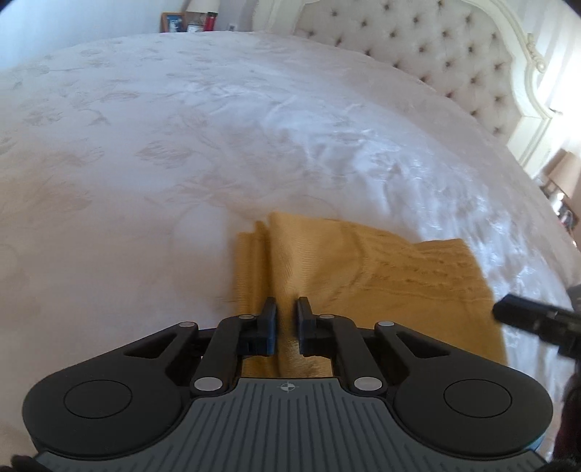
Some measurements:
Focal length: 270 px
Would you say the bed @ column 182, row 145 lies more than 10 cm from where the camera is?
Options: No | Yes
Yes
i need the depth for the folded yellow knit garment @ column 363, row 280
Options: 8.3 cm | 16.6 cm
16.6 cm
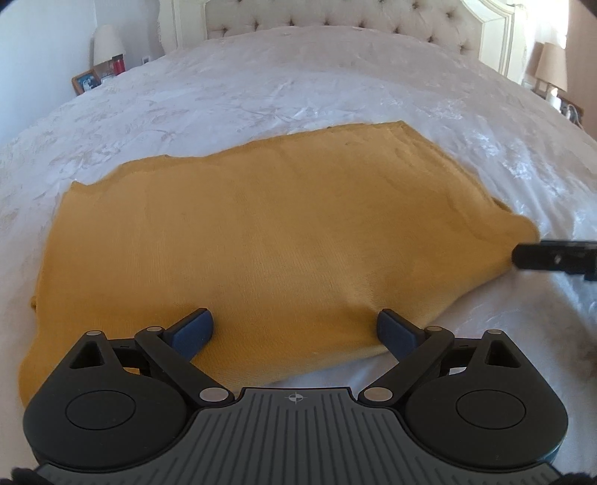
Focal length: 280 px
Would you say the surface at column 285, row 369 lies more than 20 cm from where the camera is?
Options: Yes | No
No
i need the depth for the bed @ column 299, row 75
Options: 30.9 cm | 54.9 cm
54.9 cm
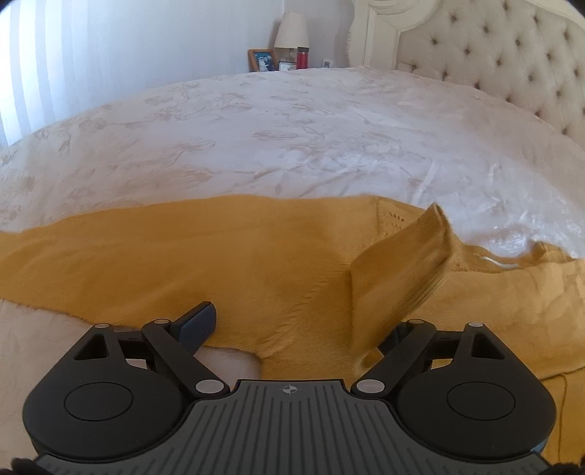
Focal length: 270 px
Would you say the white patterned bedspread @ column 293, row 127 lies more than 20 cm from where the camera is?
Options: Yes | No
Yes
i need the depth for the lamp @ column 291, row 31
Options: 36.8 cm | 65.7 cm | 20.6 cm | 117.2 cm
117.2 cm
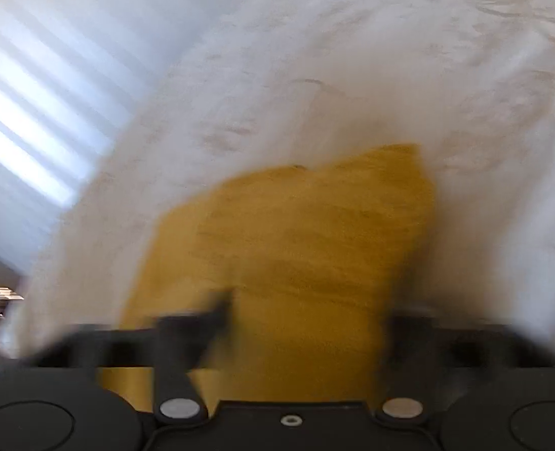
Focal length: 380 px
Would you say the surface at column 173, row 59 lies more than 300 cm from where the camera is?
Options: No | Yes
No
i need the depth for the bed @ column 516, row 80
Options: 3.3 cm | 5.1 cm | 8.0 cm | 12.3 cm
12.3 cm
